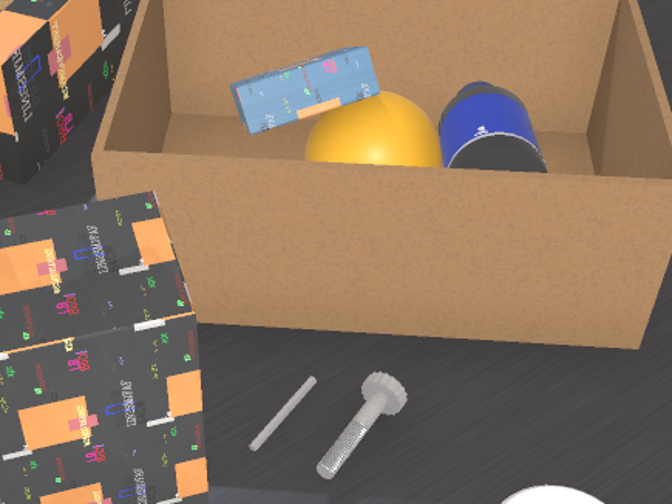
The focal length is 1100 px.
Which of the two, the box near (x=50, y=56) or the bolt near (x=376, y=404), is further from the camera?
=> The box.
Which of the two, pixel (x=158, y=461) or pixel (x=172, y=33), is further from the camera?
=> Pixel (x=172, y=33).
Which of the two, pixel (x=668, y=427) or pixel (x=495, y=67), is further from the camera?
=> Pixel (x=495, y=67).
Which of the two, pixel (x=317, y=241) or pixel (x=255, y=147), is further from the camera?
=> Pixel (x=255, y=147).
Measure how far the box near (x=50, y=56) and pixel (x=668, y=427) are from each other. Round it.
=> Around 0.43 m.
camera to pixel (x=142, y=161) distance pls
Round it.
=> Around 0.55 m.
